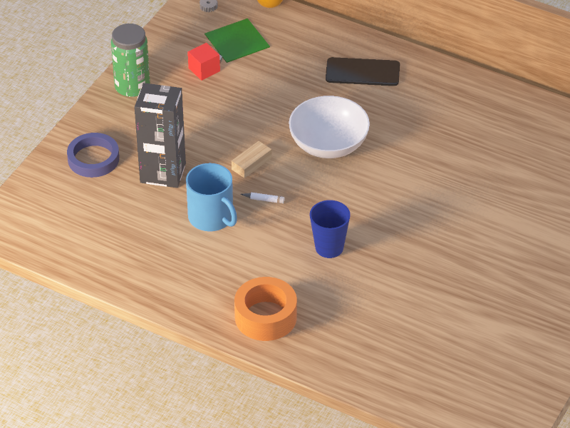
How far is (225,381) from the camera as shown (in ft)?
15.325

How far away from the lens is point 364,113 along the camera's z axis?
4.205 meters

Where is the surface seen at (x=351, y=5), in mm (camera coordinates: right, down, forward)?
(139, -436, 4474)

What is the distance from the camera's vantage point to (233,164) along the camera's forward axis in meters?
4.157

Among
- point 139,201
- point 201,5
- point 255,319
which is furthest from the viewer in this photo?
point 201,5

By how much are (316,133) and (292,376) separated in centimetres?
62.2

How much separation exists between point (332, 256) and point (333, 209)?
3.48 inches

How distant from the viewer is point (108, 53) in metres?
5.422

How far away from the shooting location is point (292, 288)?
3889 mm

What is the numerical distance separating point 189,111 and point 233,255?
40.6 centimetres

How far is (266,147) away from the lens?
13.715 ft

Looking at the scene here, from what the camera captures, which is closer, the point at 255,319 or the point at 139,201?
the point at 255,319

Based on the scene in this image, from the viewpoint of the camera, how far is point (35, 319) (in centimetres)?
480.0

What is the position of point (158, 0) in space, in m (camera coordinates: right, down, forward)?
(-0.329, -0.555, 5.564)

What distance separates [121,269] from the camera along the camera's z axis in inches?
157.08

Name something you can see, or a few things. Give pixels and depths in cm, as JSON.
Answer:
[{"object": "mug", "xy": [210, 197], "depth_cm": 399.2}, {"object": "gear", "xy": [208, 5], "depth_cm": 449.7}]

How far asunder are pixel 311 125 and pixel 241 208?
257 mm

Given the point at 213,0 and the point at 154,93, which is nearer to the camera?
the point at 154,93
